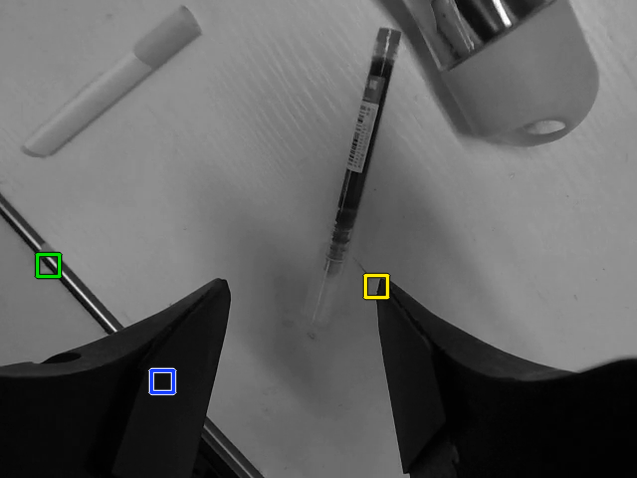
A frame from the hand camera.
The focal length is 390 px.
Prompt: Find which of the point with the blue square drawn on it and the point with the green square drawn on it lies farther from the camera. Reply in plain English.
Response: That's the point with the green square drawn on it.

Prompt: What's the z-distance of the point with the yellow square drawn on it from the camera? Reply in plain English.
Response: About 20.0 centimeters from the camera.

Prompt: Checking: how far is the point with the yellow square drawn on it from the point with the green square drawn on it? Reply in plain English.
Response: ~20.7 centimeters

